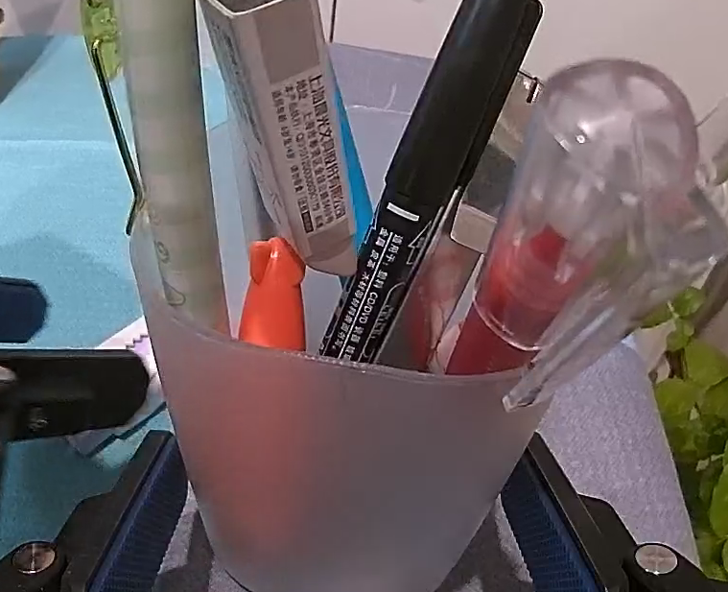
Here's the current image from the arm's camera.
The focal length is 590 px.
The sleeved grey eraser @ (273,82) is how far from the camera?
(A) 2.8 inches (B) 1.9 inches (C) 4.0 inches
A
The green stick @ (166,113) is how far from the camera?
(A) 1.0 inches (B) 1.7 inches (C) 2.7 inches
C
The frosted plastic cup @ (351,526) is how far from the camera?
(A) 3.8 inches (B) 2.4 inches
A
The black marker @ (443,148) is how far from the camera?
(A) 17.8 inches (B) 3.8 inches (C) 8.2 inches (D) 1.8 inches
B
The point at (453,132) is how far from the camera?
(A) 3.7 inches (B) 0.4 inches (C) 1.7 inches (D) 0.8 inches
A
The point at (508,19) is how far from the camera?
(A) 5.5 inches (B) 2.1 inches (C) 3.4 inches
C
